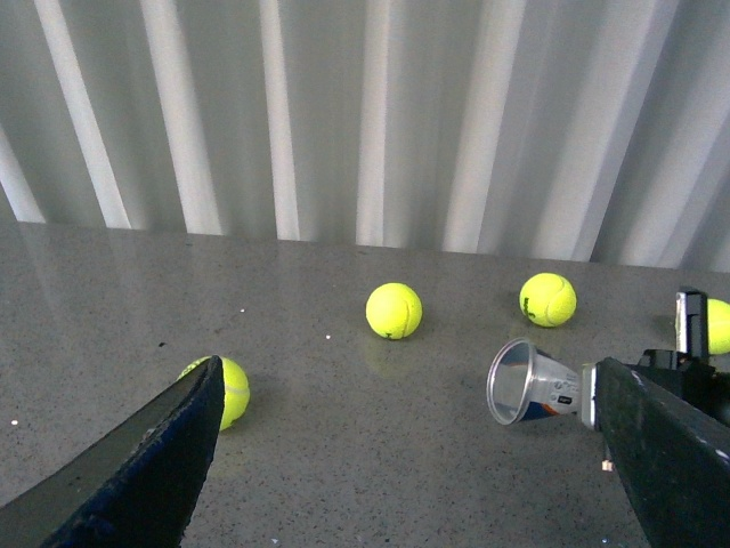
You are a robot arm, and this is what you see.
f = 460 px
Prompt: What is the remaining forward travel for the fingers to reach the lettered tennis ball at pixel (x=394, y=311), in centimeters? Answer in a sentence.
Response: To be level with the lettered tennis ball at pixel (x=394, y=311), the gripper must still advance 36.3 cm.

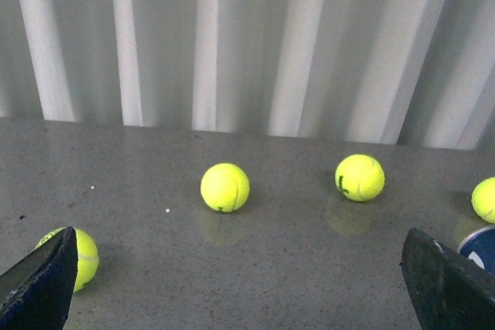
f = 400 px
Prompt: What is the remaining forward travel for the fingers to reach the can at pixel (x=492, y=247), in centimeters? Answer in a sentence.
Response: To be level with the can at pixel (x=492, y=247), the gripper must still advance 22.6 cm.

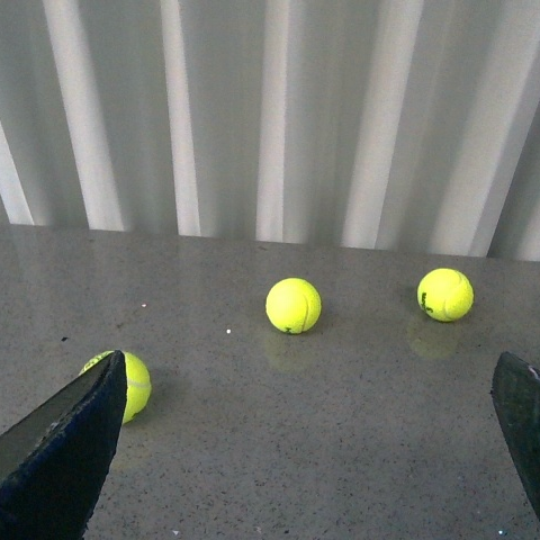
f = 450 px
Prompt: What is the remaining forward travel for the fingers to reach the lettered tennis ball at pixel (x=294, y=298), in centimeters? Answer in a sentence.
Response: To be level with the lettered tennis ball at pixel (x=294, y=298), the gripper must still advance 36.9 cm.

